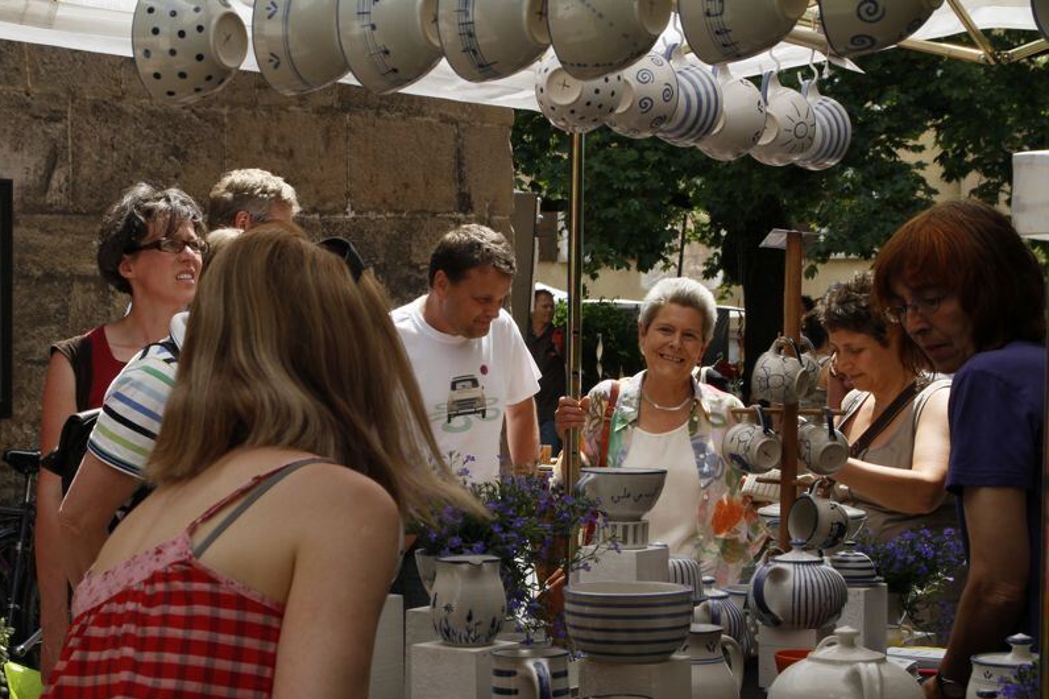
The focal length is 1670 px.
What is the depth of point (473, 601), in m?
2.570
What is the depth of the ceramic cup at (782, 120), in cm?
390.2
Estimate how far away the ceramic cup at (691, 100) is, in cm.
357.6
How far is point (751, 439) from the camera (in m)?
2.973
